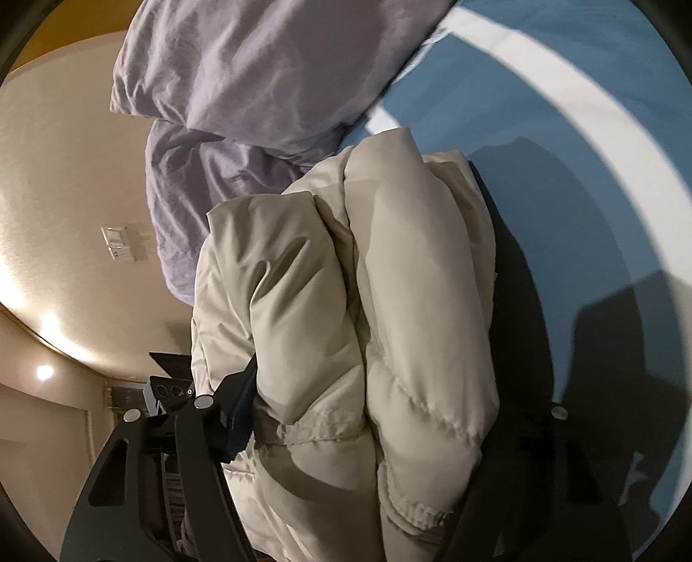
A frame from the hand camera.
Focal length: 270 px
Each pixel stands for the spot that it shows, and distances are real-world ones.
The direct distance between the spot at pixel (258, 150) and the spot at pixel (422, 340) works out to 0.341 metres.
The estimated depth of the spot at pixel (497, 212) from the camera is 0.118 metres.
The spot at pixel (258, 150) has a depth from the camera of 0.315 metres.
